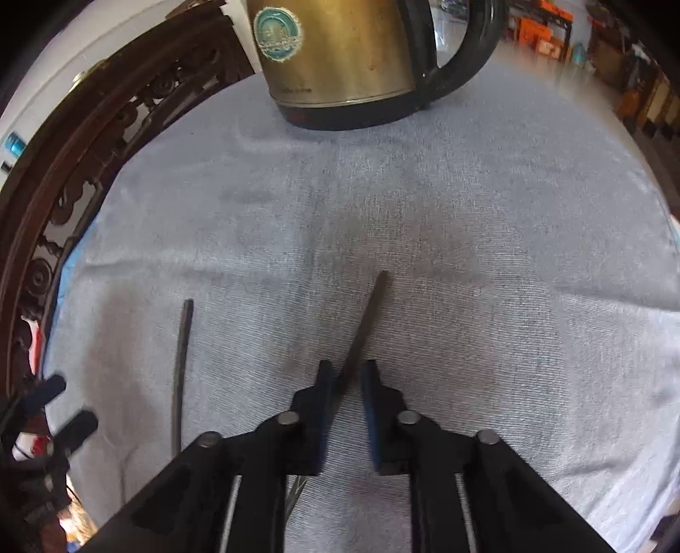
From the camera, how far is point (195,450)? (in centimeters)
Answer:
Looks like 6.0 cm.
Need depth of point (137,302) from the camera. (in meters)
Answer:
I'd estimate 0.160 m.
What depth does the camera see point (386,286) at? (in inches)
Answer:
The camera is 5.1 in from point (386,286).
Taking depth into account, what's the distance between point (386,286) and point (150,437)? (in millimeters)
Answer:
I'd say 187 mm.
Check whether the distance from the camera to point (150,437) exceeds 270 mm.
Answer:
no
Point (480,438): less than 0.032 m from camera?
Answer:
no
